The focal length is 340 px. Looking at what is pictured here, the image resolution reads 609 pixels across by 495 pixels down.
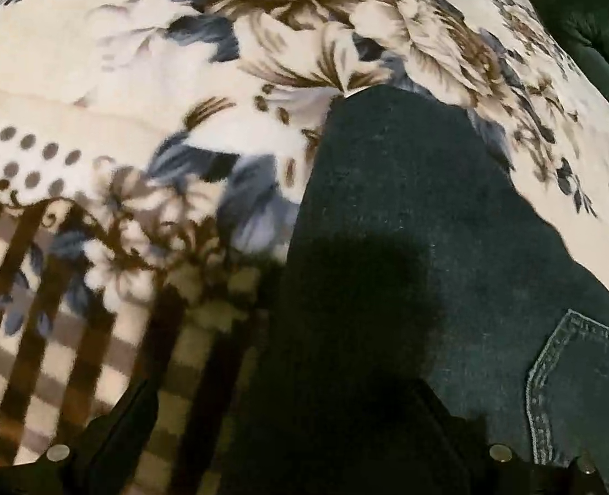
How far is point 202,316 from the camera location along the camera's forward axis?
138mm

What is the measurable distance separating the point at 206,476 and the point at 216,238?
0.362 feet

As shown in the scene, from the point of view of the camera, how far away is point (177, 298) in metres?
0.138

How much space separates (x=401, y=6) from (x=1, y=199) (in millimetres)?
349

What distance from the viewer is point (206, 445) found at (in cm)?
12.3

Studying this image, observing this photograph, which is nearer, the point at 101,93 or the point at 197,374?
the point at 197,374

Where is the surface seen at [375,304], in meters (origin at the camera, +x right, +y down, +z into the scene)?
(0.031, 0.024, 0.142)

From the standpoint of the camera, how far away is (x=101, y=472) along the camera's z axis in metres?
0.056

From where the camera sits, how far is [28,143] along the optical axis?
0.444ft

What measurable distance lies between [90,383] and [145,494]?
5.8 cm

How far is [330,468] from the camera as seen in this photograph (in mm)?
114

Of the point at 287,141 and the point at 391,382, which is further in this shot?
the point at 287,141

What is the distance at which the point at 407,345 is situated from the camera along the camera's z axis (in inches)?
5.53

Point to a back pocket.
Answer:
[588, 382]

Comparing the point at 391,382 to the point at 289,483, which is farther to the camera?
the point at 391,382

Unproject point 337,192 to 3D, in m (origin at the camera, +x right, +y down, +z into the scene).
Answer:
(0.016, -0.027, 0.162)

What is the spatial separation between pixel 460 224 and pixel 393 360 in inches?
3.51

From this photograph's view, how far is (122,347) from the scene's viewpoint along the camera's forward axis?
0.125 metres
